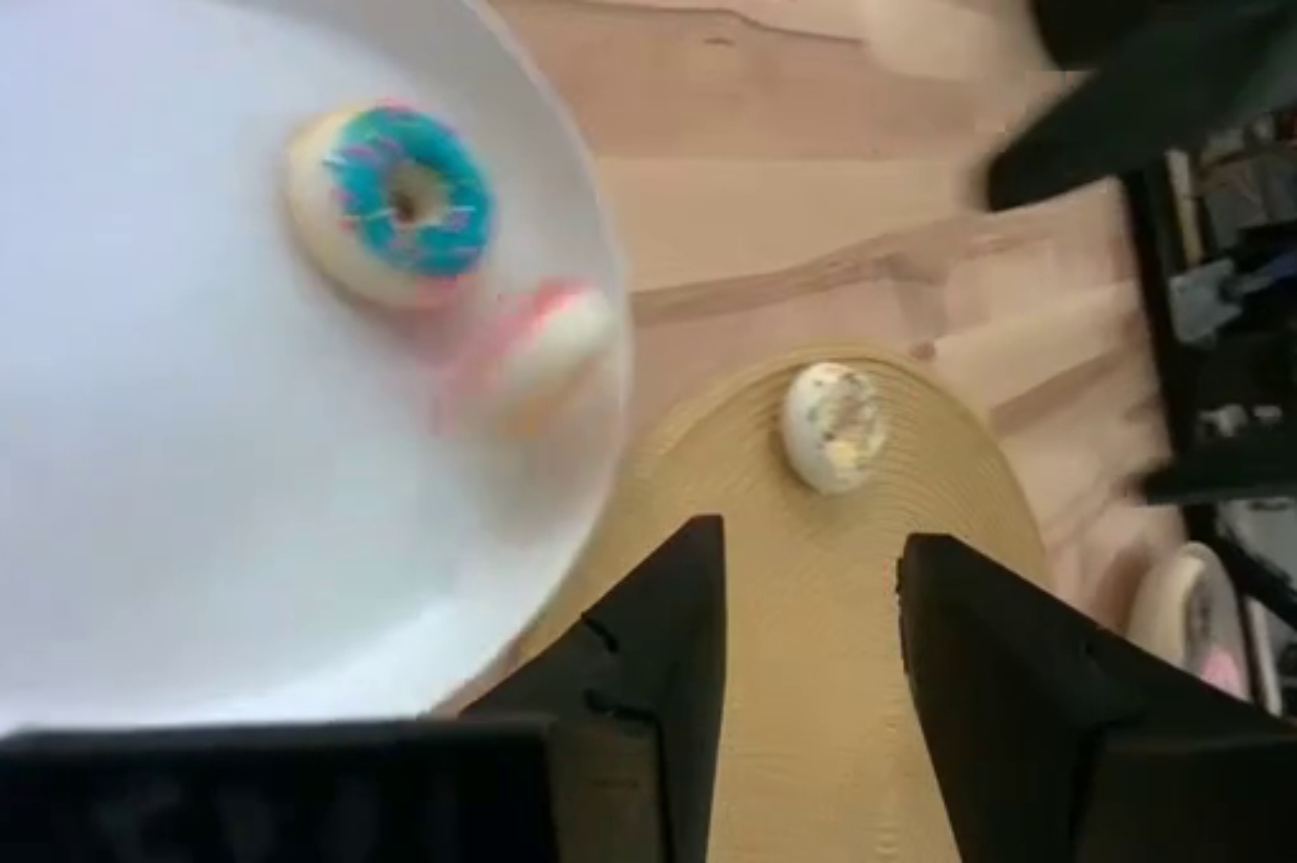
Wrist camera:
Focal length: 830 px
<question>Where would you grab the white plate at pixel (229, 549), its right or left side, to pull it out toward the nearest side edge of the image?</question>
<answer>left</answer>
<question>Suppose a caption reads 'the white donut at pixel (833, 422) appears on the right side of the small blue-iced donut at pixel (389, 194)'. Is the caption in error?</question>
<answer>no</answer>
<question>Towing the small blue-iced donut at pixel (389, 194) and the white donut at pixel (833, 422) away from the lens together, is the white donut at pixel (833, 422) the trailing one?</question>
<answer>no</answer>
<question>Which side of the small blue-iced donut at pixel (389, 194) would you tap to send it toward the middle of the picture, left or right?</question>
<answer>left</answer>
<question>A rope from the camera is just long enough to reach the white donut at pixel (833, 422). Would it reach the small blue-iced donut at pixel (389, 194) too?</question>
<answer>yes</answer>
